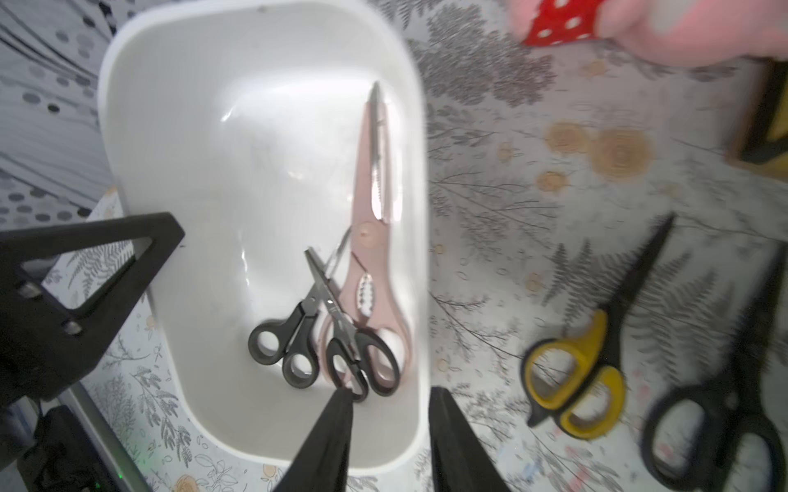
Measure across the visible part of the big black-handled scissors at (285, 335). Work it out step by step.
Actual span: about 5.2 cm
Edge pixels: (249, 335), (310, 336)
Span in the image = sqrt((310 - 249)^2 + (336 - 335)^2) = 61 px
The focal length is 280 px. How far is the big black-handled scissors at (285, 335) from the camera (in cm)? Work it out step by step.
Depth = focal length * actual span / span in the image = 280 * 5.2 / 61 = 23.9 cm
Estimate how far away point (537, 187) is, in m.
0.235
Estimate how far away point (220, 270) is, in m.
0.200
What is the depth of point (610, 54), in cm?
24.3
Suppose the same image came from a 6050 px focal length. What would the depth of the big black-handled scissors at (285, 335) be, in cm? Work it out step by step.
Depth = focal length * actual span / span in the image = 6050 * 5.2 / 61 = 515.7 cm
